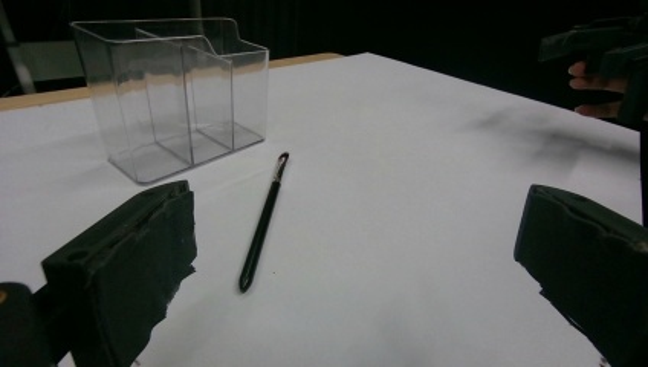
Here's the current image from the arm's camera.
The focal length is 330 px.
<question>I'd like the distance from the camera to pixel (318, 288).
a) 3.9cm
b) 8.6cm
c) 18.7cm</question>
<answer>c</answer>
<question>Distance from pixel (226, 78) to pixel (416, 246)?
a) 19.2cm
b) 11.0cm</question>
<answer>a</answer>
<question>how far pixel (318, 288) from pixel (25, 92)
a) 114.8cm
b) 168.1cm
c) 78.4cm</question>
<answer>b</answer>
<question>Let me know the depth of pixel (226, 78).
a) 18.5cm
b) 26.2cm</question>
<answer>b</answer>
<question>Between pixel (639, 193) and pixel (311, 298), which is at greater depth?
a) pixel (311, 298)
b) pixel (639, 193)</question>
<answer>b</answer>
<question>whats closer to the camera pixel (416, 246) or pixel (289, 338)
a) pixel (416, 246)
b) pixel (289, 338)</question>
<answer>b</answer>
